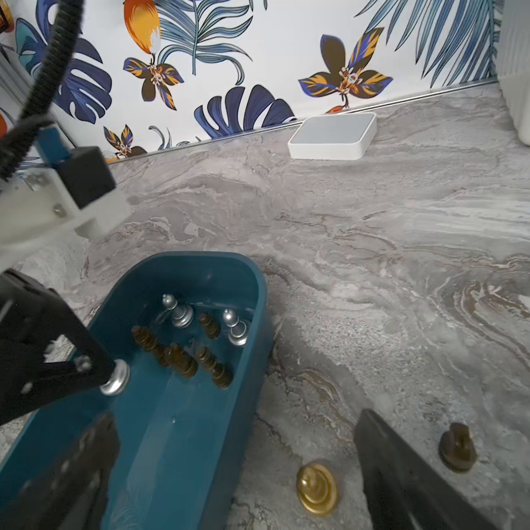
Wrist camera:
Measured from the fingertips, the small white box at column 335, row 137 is 385 millimetres away.
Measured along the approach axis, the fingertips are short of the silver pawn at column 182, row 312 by 191 millimetres.
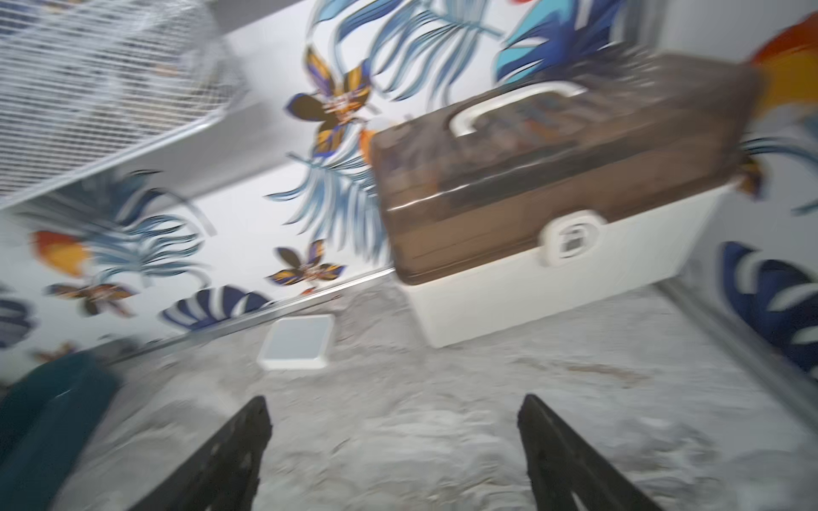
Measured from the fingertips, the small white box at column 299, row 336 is 364 millimetres away.
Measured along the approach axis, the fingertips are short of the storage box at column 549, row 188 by 181 millimetres.
